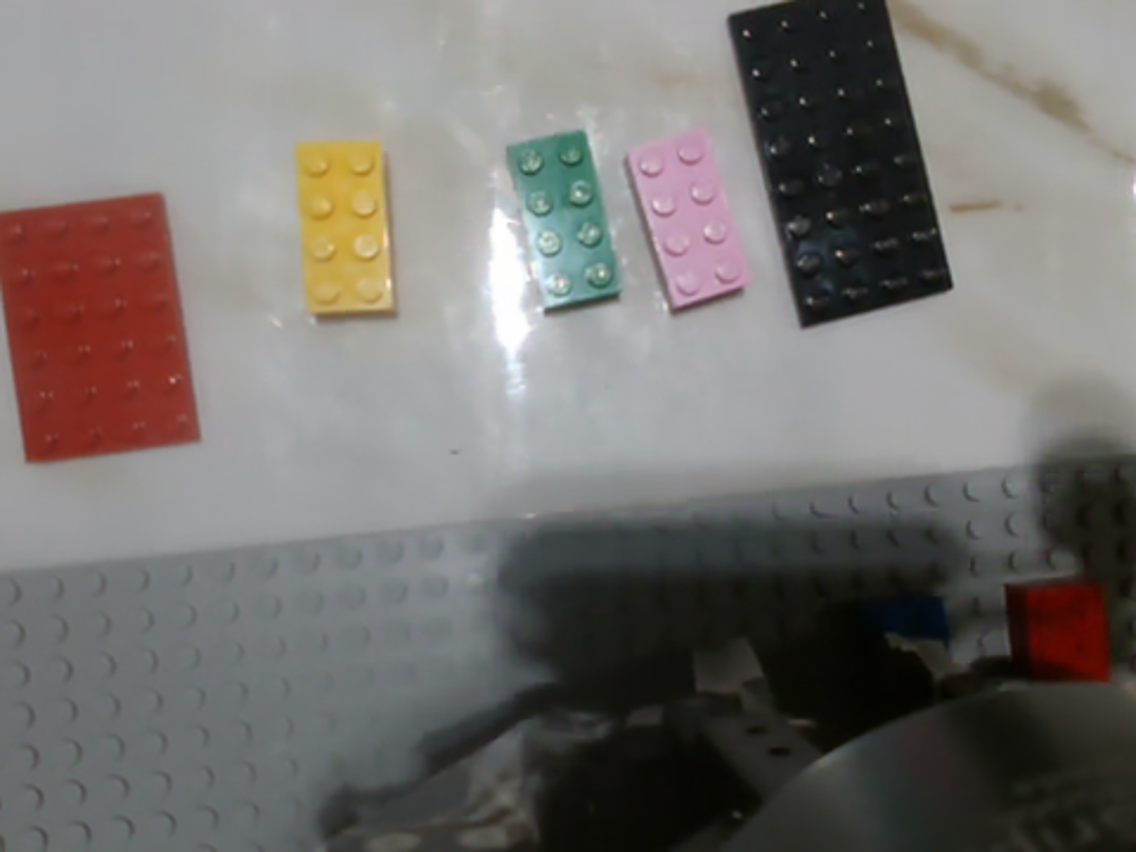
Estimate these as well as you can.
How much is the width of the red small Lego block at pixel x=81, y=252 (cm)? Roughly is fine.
3 cm.
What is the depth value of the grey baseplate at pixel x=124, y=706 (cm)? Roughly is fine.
21 cm.
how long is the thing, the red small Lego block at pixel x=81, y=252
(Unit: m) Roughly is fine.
0.05 m.
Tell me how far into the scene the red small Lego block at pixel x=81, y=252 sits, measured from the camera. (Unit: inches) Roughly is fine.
8 in.
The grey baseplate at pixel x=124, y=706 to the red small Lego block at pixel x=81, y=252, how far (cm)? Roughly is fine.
9 cm.
